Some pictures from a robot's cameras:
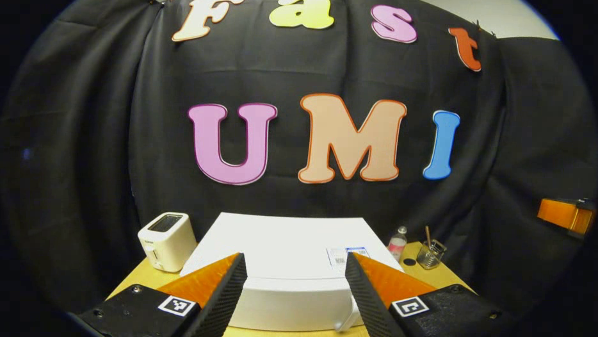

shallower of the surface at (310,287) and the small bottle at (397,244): The surface at (310,287).
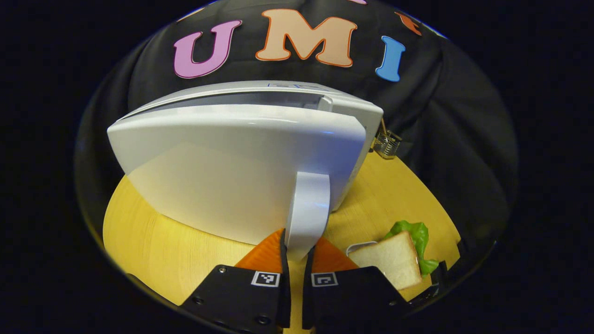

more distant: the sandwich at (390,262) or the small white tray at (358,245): The small white tray.
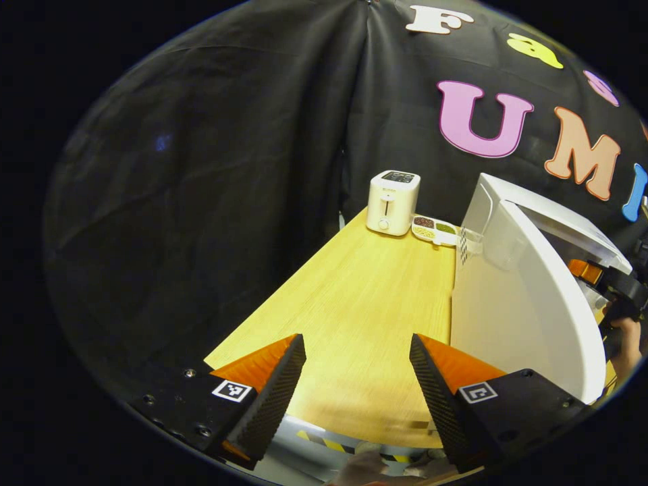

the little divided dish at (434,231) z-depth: 599 mm.
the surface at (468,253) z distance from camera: 365 mm.
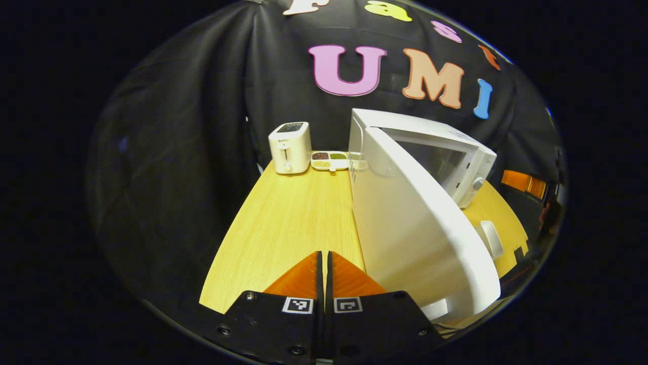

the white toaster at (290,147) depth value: 513 mm.
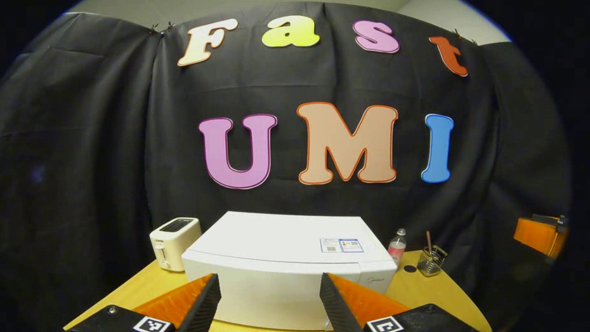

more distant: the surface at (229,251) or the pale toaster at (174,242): The pale toaster at (174,242).
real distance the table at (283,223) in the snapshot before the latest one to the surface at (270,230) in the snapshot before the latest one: 39 mm.
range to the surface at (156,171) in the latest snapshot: 734 mm.
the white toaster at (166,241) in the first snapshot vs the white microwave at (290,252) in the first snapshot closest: The white microwave.
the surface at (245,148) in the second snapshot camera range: 94 mm.
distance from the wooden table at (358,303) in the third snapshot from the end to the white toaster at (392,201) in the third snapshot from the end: 316 mm.
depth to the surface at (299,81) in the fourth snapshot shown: 573 mm.
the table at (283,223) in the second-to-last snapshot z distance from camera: 376 mm.
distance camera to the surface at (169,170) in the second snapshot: 113 mm.
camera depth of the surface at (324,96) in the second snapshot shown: 159 mm.
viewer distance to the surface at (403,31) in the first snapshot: 498 mm.
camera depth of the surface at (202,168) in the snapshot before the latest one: 405 mm.
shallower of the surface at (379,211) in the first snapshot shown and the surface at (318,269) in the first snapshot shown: The surface at (318,269) in the first snapshot shown.
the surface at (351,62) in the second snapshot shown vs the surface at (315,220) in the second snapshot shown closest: The surface at (315,220) in the second snapshot shown.
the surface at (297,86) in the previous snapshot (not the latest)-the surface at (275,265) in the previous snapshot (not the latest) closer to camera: The surface at (275,265) in the previous snapshot (not the latest).
